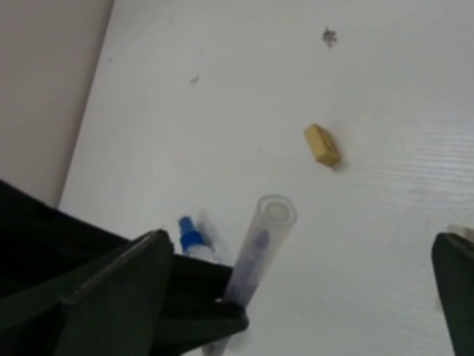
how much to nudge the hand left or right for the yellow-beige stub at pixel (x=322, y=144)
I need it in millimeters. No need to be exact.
right: 17
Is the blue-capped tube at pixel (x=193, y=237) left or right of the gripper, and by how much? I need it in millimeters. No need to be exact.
left: 104
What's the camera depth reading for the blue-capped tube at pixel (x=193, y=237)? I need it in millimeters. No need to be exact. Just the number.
446
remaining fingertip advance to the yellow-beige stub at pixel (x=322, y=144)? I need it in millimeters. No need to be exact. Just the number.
180
